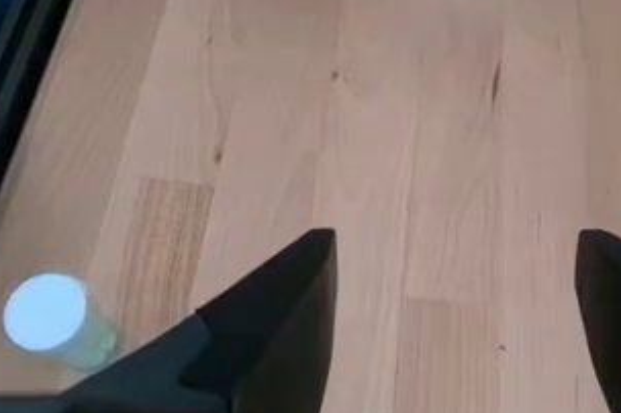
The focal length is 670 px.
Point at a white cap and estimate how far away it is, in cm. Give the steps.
Pixel: (48, 307)
Edges: (5, 313), (86, 313)
Size in the image = 86 - 5 = 81 px
Real size ≈ 2.7 cm
Depth = focal length * real size / size in the image = 670 * 2.7 / 81 = 22.3 cm
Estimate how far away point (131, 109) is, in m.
0.335
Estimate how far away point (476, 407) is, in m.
0.293
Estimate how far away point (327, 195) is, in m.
0.329
